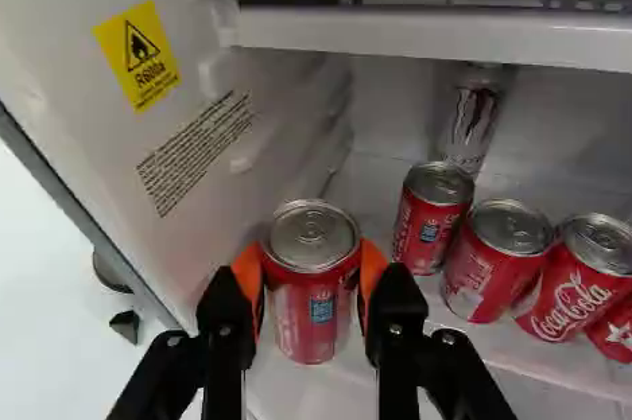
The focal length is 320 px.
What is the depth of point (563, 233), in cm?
22.3
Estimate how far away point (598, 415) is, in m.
0.358
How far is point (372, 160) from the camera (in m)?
0.473
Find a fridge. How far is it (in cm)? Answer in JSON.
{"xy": [309, 2], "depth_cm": 14.3}
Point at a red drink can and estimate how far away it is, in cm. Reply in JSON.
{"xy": [601, 260], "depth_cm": 20.6}
